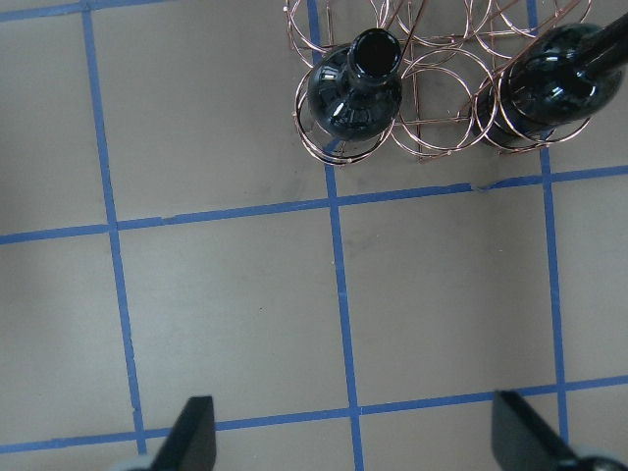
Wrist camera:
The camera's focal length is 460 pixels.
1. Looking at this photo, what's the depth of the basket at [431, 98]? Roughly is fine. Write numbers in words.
fifty centimetres
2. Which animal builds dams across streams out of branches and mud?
A beaver.
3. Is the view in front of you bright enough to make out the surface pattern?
Yes, the lighting is even and the lines on the surface show up clearly.
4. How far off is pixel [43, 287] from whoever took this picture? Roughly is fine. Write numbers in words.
fifty-one centimetres
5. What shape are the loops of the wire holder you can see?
The wire loops are round, like rings.
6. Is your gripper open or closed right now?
It's open.
